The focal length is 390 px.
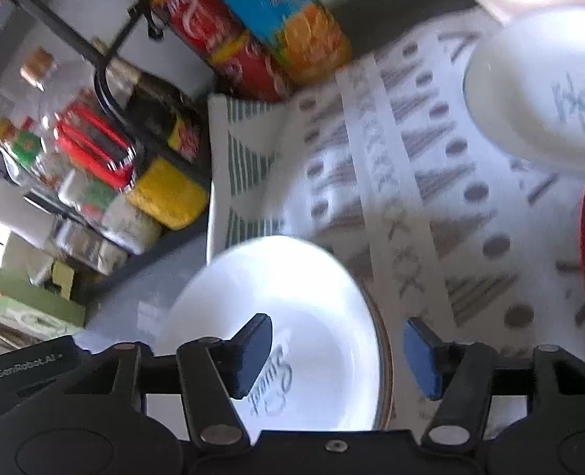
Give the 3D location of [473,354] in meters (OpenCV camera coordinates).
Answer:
(0.043, 0.029, 0.083)

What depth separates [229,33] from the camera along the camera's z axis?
379 millimetres

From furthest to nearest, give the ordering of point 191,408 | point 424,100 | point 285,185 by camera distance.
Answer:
1. point 285,185
2. point 424,100
3. point 191,408

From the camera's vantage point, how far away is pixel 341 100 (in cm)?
37.4

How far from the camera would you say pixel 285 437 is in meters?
0.058

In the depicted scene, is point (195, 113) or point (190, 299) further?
point (195, 113)

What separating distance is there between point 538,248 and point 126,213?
0.415m

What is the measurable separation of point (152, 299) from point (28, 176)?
0.228m

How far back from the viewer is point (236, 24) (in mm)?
377

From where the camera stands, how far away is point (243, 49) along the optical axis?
38.9cm

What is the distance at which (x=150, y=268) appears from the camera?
462mm

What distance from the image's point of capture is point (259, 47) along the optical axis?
0.395 metres

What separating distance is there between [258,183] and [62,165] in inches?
9.57

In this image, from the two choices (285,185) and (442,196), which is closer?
(442,196)

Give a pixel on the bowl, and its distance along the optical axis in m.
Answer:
[560,86], 0.228 m

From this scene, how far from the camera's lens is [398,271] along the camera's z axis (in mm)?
254

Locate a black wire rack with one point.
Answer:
(66, 18)

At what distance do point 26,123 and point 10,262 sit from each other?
21.9 cm

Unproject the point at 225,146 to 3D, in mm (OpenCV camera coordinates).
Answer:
(-68, -90, 375)
